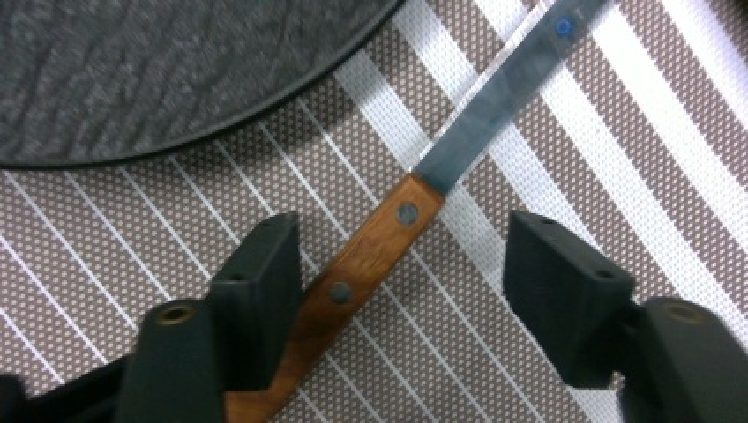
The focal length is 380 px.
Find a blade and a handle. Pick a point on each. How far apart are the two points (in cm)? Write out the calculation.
Blade: pixel (533, 53), depth: about 12.1 cm
Handle: pixel (339, 293), depth: about 10.2 cm
Gap across the image: about 9.4 cm
Depth gap = 12.1 - 10.2 = 1.9 cm
Total distance = sqrt(gap across the image^2 + depth gap^2) = sqrt(9.4^2 + 1.9^2) = 9.6 cm
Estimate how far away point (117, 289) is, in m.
0.121
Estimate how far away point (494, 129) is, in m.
0.123
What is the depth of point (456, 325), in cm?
12.8
